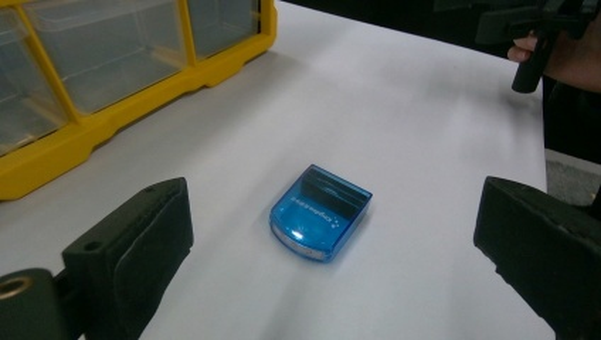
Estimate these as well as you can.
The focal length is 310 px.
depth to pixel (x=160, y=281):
2.9 inches.
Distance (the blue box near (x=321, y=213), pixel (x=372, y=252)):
1.7 inches.
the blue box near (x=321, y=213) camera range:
7.9 inches.
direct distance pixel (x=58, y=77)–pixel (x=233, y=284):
7.2 inches.
